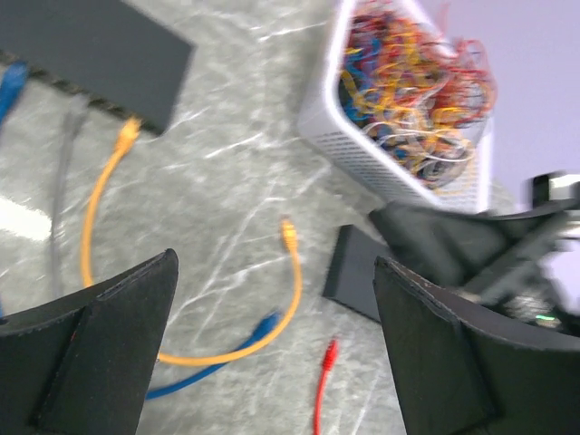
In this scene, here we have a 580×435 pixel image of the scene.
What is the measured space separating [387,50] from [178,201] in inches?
12.43

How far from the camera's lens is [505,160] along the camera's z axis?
0.777 m

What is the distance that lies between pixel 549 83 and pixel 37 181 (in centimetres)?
70.9

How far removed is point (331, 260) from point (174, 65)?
28.7 cm

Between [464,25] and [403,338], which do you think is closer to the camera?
[403,338]

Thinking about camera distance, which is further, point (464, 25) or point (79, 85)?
point (464, 25)

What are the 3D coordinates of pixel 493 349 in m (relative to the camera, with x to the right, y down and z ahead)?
(0.037, 0.023, 0.063)

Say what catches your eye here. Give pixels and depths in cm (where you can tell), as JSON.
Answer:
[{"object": "switch", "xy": [91, 50], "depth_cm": 29.4}, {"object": "yellow cable", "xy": [87, 227]}, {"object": "flat black box", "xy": [349, 273], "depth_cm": 44.5}]

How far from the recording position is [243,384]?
363 millimetres

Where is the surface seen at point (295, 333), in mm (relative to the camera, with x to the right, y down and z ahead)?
(8, 132, 412)

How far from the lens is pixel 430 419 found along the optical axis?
9.1 cm

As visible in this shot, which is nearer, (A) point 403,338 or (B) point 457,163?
(A) point 403,338

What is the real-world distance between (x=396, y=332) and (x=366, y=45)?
0.412m

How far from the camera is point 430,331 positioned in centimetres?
9.1

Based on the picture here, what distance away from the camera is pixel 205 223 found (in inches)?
14.22

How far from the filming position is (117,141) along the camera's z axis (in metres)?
0.317

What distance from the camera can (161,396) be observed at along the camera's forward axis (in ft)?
1.026

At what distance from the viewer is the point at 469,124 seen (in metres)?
0.502
